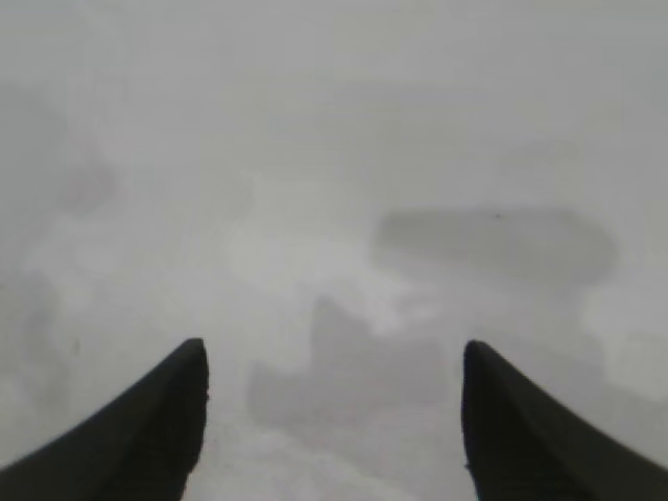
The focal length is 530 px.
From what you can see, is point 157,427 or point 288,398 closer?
point 157,427

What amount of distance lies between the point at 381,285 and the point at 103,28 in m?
0.210

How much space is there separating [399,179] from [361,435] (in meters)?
0.113

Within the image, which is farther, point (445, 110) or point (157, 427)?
point (445, 110)

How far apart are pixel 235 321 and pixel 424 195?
105 millimetres

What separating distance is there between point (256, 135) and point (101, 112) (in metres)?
0.093

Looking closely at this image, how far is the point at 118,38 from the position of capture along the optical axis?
29.3 centimetres

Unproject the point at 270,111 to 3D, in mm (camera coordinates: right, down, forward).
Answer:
(-32, -62, 261)

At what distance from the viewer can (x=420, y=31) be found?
24.5 centimetres

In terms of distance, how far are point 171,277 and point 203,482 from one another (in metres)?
0.097

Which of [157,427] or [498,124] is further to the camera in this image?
[498,124]

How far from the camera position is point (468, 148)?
232mm

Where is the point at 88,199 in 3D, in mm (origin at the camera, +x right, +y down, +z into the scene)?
(-131, -21, 285)

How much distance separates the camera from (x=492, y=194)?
22.7 cm

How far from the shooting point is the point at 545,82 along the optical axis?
0.744ft

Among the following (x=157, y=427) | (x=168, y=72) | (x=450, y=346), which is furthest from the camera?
(x=168, y=72)

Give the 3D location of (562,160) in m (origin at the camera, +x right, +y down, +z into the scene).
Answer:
(0.092, -0.032, 0.221)

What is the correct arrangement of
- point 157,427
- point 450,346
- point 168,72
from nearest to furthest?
point 157,427, point 450,346, point 168,72

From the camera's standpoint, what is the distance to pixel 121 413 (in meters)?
0.087

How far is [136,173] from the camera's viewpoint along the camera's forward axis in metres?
0.278

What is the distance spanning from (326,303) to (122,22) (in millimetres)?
192

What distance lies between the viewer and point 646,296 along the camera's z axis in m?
0.206

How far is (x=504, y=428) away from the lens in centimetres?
9.6
